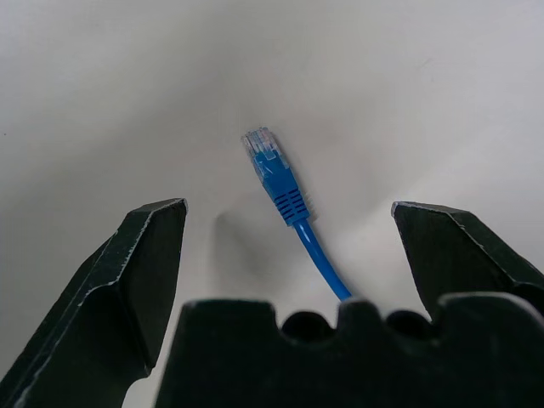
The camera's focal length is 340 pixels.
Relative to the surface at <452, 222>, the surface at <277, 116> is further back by 57 millimetres.
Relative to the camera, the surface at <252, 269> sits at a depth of 124 millimetres.
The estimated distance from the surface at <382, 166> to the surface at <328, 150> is 22 millimetres.
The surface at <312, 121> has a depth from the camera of 130 millimetres.
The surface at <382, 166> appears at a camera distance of 129 millimetres.
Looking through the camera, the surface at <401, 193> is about 129 millimetres away.
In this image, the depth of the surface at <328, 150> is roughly 130 millimetres.
